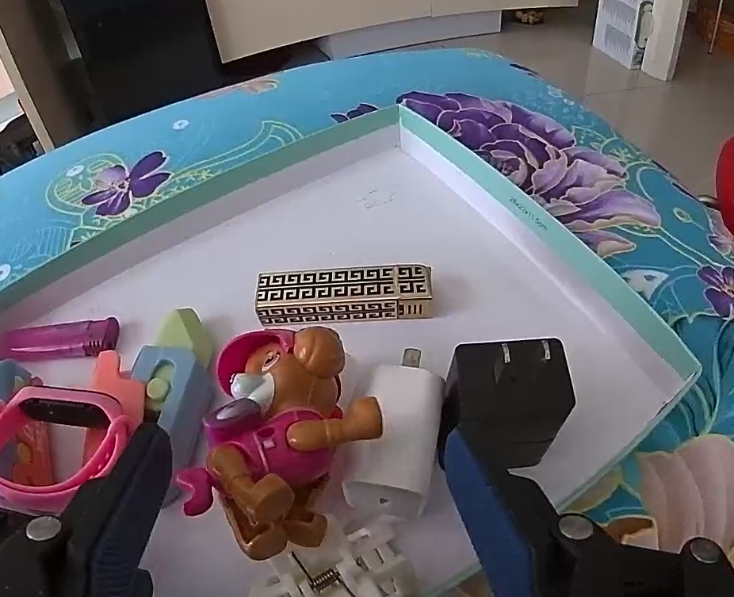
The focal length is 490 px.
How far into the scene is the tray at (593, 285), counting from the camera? Around 21.1 centimetres.
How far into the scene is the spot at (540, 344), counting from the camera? Around 15.0 centimetres.
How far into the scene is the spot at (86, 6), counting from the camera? Around 85.7 centimetres.
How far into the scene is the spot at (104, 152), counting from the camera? Around 33.1 centimetres.
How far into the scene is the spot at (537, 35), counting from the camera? Around 150.3 centimetres.
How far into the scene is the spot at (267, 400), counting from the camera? Around 13.8 centimetres.
